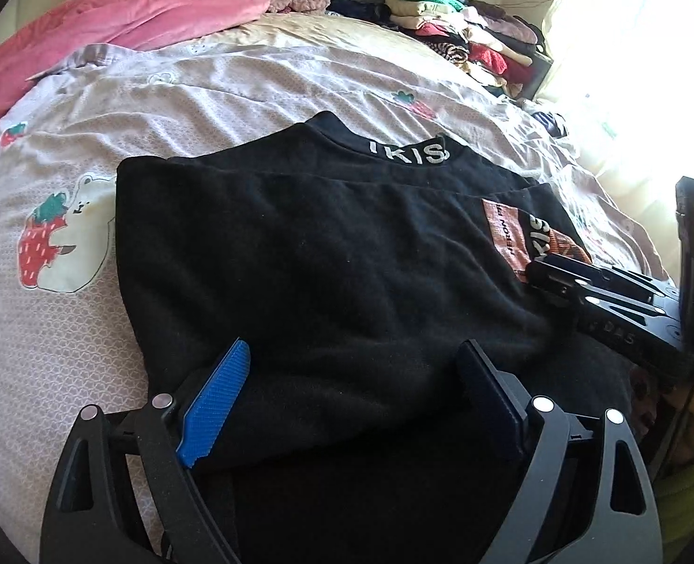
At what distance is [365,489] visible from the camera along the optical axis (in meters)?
0.090

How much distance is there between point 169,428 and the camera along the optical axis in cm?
6.1

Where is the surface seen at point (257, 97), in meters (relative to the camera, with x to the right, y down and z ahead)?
(-0.086, -0.174, 0.225)

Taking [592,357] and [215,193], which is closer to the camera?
[215,193]

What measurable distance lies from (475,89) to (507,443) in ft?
2.943

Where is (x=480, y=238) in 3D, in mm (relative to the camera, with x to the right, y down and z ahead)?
(88, -28, 174)

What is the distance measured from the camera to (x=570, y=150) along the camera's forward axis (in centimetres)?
109.1

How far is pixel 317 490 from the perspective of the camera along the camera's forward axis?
0.284 ft

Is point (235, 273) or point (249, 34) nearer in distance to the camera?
point (235, 273)

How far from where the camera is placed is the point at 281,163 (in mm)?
168

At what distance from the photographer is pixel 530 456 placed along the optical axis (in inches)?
2.02

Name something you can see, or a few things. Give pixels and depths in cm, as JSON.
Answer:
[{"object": "sweatshirt", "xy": [304, 261], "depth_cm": 12.2}]

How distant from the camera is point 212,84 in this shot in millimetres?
218

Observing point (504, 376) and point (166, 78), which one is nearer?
point (504, 376)

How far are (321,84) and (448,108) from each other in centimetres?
18.0

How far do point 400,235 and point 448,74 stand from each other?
0.817 m

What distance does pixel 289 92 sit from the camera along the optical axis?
244mm

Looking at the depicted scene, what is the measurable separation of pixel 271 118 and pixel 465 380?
0.782ft
